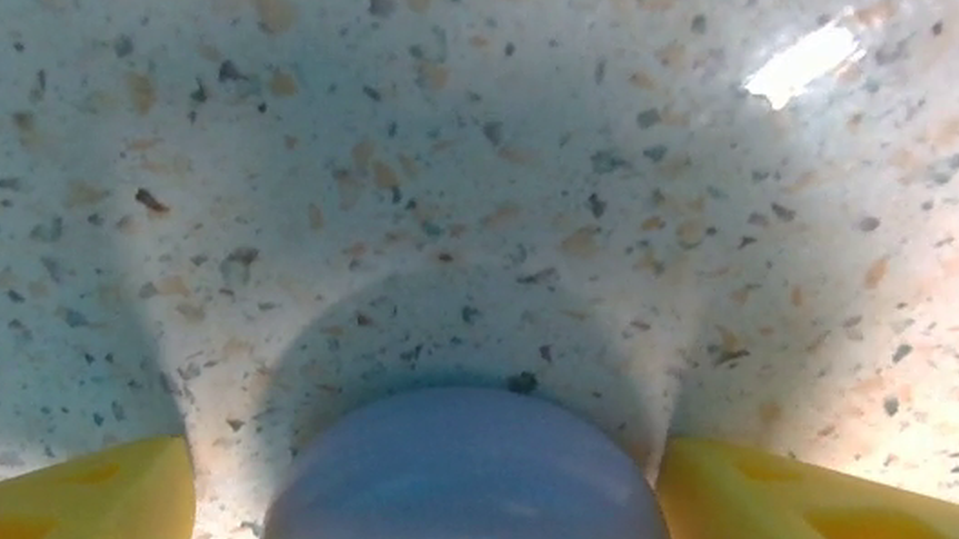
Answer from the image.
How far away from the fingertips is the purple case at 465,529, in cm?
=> 2.2 centimetres
